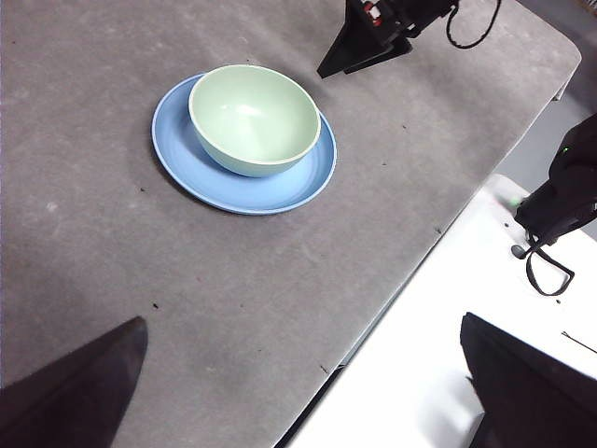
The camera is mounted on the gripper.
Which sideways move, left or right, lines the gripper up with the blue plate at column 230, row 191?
left

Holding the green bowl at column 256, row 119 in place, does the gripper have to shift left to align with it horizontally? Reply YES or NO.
YES

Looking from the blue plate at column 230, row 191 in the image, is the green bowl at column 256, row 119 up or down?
up

